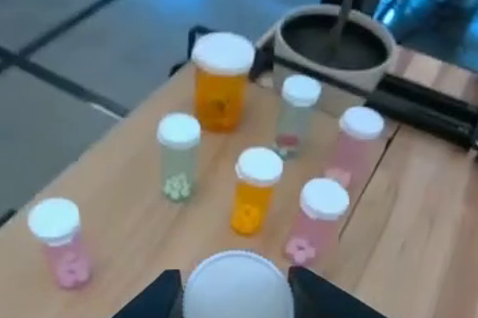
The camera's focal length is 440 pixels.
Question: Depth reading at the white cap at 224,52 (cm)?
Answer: 32.5 cm.

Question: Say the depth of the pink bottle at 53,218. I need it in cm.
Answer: 23.3 cm.

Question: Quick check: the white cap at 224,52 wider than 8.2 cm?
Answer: No.

